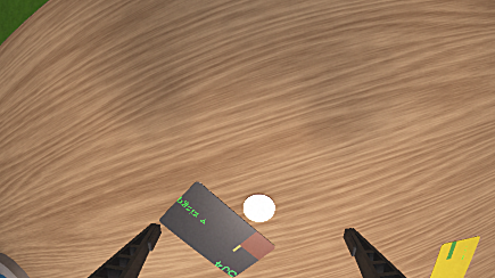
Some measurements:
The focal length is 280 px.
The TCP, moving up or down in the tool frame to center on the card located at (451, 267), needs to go 9.8cm down.
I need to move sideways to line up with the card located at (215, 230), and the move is 3.1cm left.
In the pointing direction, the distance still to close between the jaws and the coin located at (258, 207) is 6.0cm.
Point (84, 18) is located 19.3cm from the end effector's fingertips.
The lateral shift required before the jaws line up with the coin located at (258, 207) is 0.4cm right.
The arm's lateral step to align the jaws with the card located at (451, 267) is 21.1cm right.
